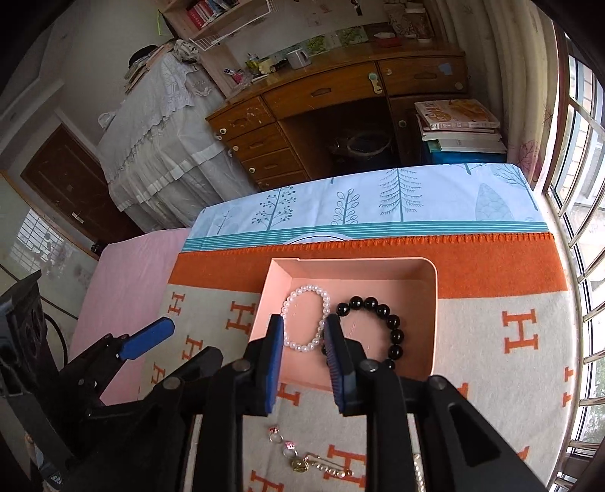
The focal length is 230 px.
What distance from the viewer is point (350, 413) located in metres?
0.07

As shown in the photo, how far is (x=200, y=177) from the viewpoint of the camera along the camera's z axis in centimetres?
120.2

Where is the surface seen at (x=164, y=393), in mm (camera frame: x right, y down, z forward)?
(-47, 44, 58)

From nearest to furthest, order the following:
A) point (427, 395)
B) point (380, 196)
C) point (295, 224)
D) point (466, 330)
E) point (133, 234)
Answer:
point (427, 395)
point (466, 330)
point (380, 196)
point (295, 224)
point (133, 234)

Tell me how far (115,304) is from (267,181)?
105.8cm

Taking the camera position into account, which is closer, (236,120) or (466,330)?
(466,330)

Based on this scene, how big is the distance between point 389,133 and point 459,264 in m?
1.10

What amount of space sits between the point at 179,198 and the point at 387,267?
154.4cm

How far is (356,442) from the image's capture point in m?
0.17

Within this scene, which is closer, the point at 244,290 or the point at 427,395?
the point at 427,395

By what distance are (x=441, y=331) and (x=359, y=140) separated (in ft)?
3.81

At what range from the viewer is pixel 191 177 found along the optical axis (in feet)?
3.94

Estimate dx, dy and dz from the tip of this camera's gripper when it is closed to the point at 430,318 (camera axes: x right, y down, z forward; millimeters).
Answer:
(112, 15, 51)

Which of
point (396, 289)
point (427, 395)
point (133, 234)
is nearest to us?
point (427, 395)

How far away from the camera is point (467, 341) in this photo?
0.17 metres

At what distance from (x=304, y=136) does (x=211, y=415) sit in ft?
4.05

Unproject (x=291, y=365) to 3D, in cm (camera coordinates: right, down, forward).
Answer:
(-1.4, 11.7, 24.0)

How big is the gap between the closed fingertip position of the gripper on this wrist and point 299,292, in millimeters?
151

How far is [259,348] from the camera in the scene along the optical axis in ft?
0.30

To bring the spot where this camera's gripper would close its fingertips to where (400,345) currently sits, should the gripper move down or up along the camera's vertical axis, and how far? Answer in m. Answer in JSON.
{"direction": "down", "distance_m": 0.046}

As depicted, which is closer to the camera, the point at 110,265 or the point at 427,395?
the point at 427,395

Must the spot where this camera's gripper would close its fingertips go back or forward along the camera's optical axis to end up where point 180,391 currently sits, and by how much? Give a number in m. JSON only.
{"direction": "back", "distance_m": 0.068}

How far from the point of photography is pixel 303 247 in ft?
1.04

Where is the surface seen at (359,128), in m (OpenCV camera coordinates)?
(0.317, -0.746, 1.121)

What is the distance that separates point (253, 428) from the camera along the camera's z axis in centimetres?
21.7

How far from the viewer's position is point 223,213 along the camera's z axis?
1.532 feet

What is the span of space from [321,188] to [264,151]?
86.3 centimetres
